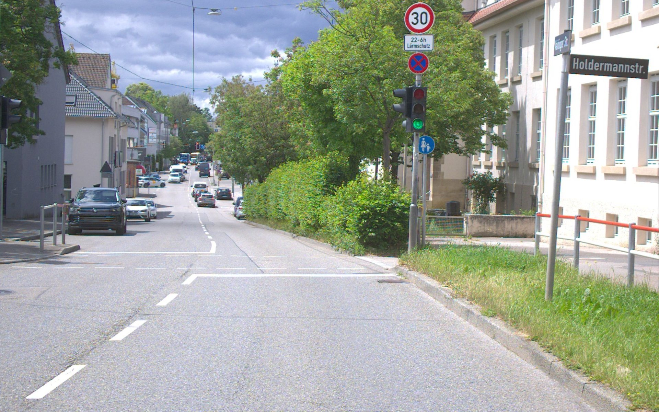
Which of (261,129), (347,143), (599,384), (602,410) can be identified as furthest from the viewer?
(261,129)

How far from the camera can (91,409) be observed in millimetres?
7900

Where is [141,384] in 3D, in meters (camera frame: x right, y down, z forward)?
(-1.41, 1.37, 8.94)

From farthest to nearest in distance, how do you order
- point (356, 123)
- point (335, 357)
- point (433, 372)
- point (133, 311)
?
point (356, 123) > point (133, 311) > point (335, 357) > point (433, 372)

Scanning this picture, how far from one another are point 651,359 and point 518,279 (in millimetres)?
7032

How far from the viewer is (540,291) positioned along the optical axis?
1329cm

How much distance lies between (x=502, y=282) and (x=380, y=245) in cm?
1084

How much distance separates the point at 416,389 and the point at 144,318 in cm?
509

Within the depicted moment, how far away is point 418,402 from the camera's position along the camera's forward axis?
8.22 m

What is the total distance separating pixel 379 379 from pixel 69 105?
6573 cm

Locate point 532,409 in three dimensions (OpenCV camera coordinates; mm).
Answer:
(1400, 1405, 8025)

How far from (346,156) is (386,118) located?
811cm

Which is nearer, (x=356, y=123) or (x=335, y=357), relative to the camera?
(x=335, y=357)

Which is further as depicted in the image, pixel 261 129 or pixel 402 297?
pixel 261 129

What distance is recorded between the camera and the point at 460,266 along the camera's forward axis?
17246mm

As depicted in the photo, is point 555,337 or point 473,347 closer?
point 555,337

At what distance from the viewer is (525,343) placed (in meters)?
10.5

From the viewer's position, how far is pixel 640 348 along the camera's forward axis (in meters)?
9.05

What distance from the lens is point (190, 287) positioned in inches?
664

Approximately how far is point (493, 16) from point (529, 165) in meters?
9.97

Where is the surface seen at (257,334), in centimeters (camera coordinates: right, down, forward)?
(-71, 133, 1186)

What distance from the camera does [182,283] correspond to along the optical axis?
17578 millimetres

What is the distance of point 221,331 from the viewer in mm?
12233
